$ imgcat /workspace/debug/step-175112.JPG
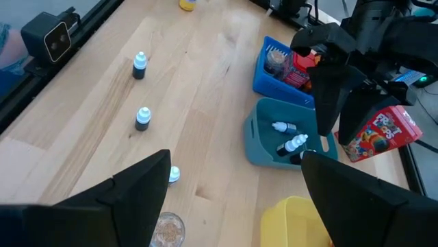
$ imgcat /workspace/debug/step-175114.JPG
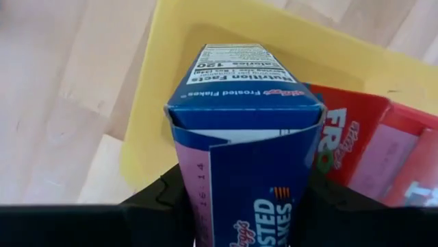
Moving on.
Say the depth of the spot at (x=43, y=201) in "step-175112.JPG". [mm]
~237 mm.
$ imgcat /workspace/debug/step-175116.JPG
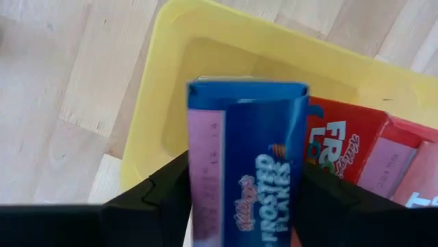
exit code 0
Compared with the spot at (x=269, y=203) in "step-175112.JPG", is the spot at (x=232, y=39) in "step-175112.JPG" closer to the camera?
No.
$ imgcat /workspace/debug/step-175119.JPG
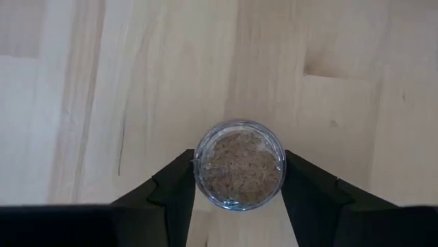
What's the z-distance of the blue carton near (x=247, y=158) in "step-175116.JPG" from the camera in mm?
~71 mm.
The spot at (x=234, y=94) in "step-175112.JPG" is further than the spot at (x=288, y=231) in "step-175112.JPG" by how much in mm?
~88 mm.
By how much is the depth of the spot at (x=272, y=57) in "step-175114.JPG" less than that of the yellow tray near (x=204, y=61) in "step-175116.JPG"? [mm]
91 mm.
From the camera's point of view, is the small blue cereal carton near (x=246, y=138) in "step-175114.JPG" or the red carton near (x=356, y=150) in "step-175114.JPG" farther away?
The red carton.
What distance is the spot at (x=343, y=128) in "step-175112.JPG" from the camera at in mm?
~279 mm.
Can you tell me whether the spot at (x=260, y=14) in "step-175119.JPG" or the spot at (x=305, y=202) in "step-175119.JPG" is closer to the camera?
The spot at (x=305, y=202) in "step-175119.JPG".
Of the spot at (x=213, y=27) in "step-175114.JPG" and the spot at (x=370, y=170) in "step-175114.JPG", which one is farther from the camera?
The spot at (x=213, y=27) in "step-175114.JPG".
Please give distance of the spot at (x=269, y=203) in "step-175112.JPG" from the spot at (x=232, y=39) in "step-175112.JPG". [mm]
~348 mm.
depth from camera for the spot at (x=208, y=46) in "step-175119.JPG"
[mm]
~148 mm.
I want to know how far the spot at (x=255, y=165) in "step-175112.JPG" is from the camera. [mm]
~365 mm.
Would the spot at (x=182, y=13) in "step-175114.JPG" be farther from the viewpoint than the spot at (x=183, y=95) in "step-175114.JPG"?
Yes.
